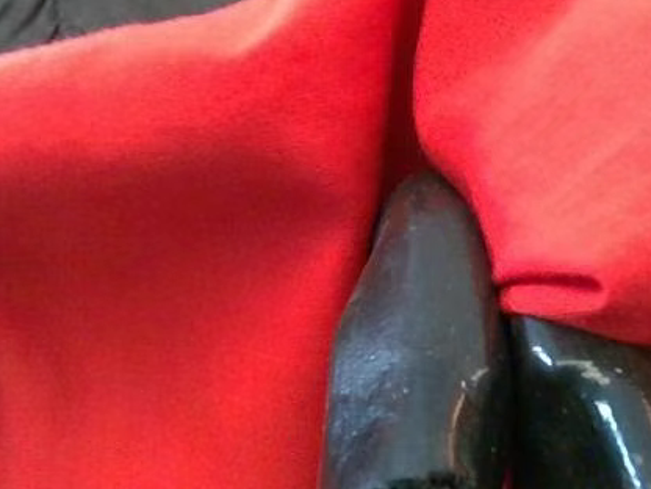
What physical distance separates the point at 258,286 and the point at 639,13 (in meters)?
0.06

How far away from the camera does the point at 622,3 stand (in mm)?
66

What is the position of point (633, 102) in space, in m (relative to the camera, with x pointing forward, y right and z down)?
(0.060, 0.031, -0.014)

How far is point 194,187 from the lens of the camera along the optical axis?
78mm

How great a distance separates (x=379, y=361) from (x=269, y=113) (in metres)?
0.03

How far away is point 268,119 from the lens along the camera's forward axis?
7.3cm

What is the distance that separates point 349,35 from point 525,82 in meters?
0.02

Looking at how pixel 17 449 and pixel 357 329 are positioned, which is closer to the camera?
pixel 357 329

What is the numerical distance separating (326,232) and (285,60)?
0.02m

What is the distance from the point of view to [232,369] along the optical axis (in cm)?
8.9

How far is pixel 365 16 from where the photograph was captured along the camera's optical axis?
0.250ft

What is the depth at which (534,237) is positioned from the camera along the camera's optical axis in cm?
5.9

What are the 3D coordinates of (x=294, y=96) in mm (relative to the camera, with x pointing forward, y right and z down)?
(74, -3, -17)

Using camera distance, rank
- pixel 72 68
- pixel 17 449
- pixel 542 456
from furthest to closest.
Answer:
pixel 17 449, pixel 72 68, pixel 542 456

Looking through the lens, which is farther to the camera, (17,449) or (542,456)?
(17,449)

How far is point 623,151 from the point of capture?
0.06 metres

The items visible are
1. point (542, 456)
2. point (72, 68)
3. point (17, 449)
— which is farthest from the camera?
point (17, 449)

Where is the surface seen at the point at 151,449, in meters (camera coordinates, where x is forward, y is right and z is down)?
(0.095, -0.025, 0.029)

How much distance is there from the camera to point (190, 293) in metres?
0.09

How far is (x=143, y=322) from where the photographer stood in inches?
3.64

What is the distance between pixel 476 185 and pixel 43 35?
0.76 meters

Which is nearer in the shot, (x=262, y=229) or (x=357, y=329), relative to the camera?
(x=357, y=329)

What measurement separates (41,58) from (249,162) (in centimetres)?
2.9
